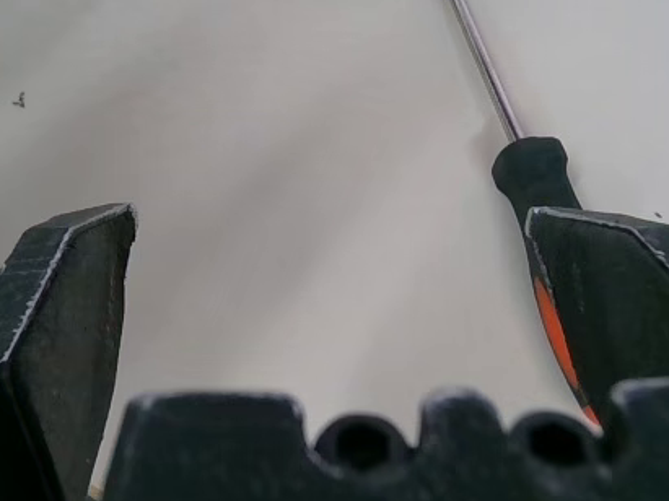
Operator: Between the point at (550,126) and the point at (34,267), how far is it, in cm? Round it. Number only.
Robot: 21
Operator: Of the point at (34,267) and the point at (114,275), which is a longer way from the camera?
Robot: point at (114,275)
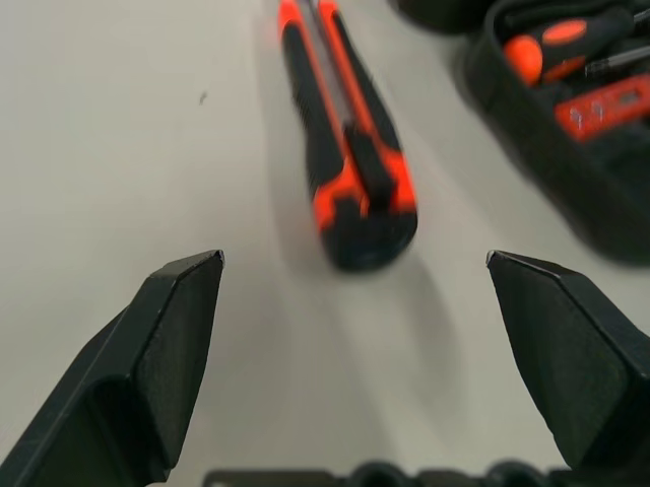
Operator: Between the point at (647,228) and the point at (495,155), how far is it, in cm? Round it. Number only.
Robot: 6
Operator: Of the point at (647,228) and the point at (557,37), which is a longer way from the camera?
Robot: point at (557,37)
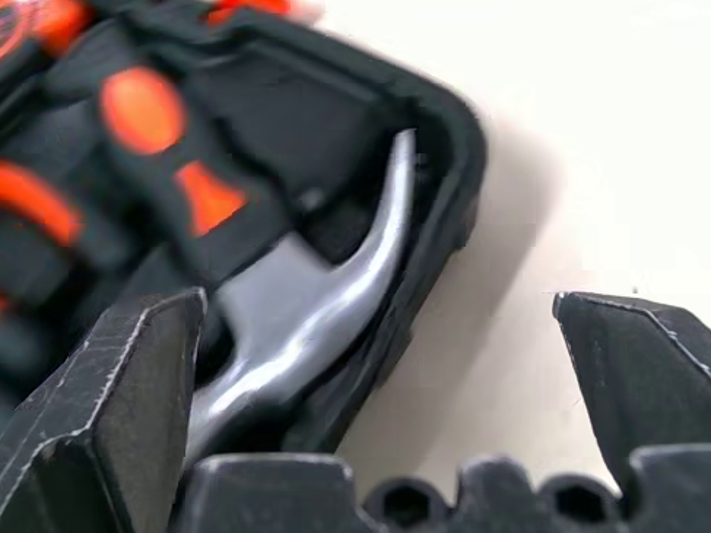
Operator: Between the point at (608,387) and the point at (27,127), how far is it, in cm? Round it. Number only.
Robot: 19
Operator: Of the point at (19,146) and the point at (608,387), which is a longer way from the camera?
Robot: point at (19,146)
